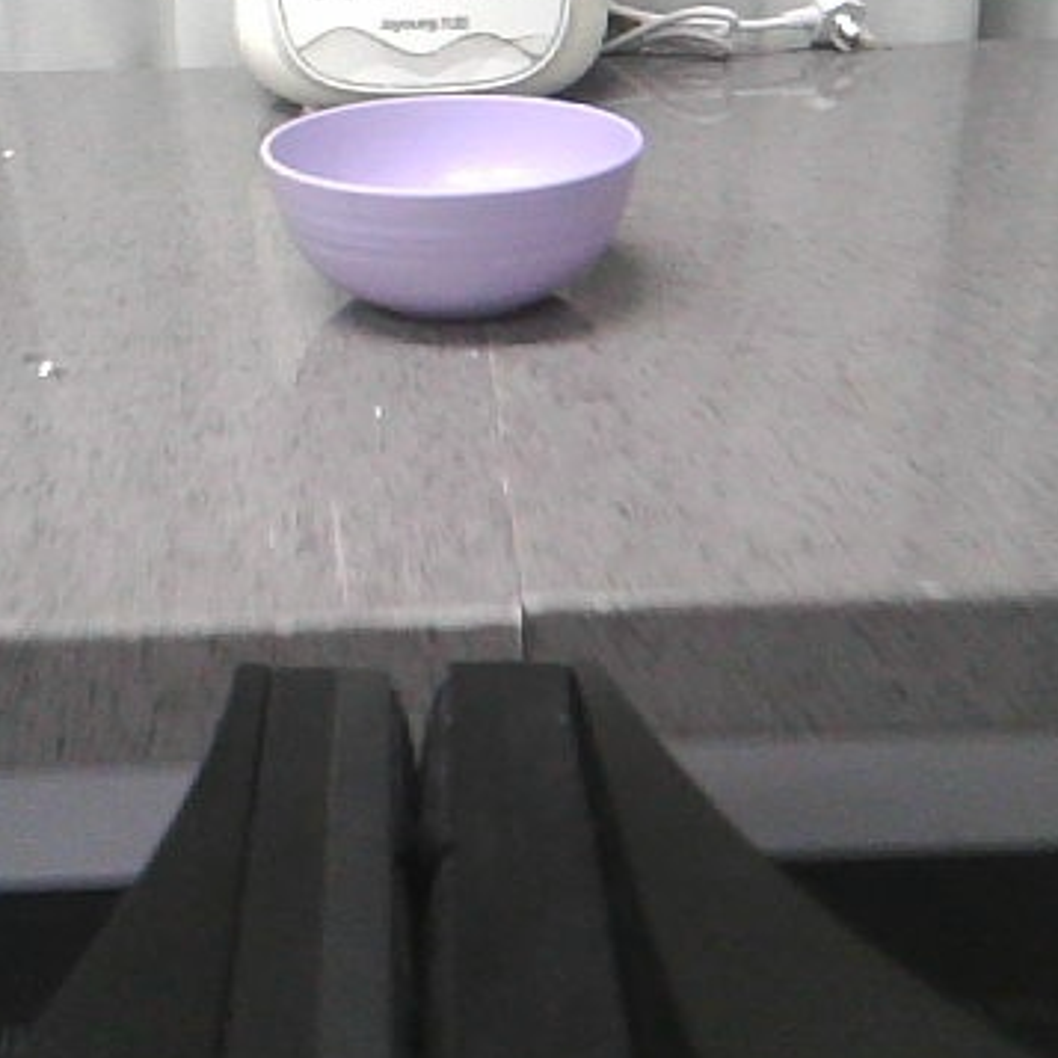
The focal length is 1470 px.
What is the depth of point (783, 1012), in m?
0.073
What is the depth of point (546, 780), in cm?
10.1
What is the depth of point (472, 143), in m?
0.577
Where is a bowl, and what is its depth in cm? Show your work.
Position in the image: (448, 205)
Edges: (280, 207), (623, 207)
Apparent size = 623 - 280 = 343 px
Real size ~ 11.5 cm
Depth = focal length * real size / apparent size = 1470 * 11.5 / 343 = 49.3 cm
